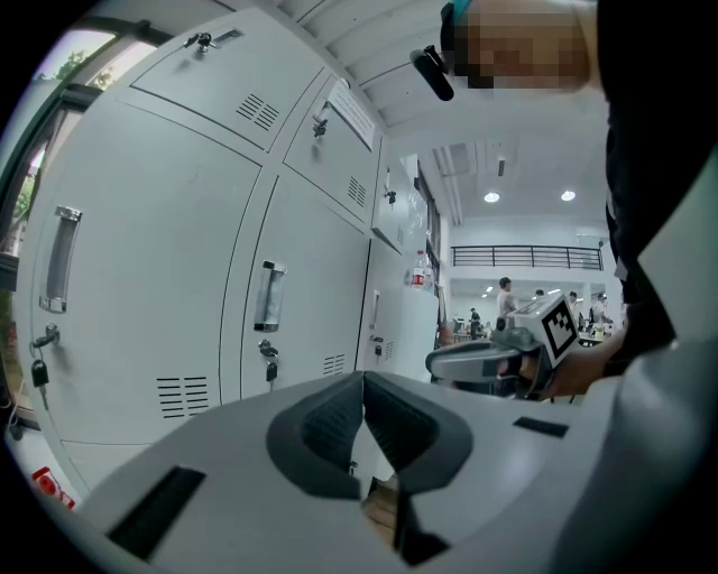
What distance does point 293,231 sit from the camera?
276 millimetres

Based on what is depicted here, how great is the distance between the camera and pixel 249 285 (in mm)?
220

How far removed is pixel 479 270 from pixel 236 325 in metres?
6.240

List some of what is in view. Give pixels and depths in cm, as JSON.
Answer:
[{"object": "red-capped bottle", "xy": [422, 269], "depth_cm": 87.4}]

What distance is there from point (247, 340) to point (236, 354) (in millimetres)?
27

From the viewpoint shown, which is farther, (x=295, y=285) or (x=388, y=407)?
(x=295, y=285)

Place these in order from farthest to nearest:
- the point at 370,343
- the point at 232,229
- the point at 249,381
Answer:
1. the point at 370,343
2. the point at 249,381
3. the point at 232,229

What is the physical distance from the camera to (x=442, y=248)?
5.246m

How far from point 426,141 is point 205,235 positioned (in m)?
1.801

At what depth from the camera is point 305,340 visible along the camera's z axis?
1.001ft

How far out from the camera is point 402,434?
0.207ft

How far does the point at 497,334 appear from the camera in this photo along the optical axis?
0.194 m

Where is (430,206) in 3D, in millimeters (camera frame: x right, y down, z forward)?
(2203, -2513, 4756)

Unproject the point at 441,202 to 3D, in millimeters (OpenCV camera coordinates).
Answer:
(2801, -2913, 5102)

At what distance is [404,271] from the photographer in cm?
70.0

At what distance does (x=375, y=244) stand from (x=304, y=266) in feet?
0.850

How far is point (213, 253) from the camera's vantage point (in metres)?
0.177

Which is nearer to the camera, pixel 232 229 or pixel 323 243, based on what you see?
pixel 232 229
